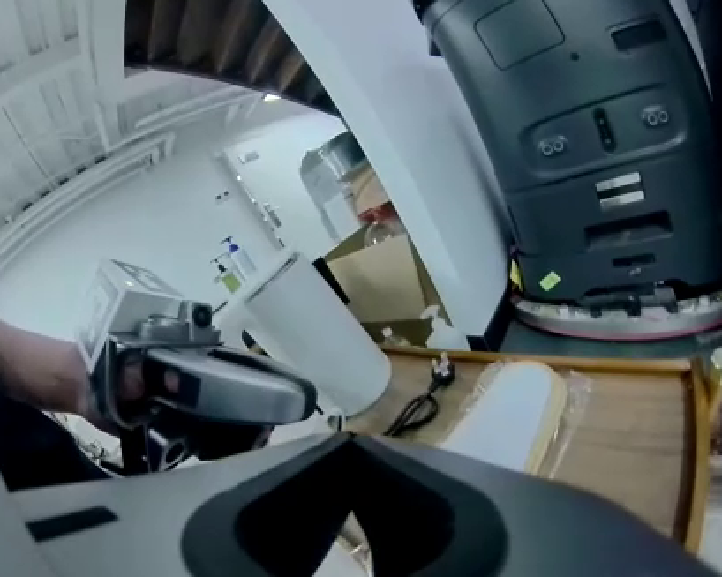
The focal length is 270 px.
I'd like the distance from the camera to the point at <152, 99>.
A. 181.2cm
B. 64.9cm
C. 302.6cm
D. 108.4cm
A
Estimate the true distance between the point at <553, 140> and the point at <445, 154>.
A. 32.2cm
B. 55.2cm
A
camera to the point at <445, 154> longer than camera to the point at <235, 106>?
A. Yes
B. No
B
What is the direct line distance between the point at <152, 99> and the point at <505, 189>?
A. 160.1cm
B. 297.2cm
B
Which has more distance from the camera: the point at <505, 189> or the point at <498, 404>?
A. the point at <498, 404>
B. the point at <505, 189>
B
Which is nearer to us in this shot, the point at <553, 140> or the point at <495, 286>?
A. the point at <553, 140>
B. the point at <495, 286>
A
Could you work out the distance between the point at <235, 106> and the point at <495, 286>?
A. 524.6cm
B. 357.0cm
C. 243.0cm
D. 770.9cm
B
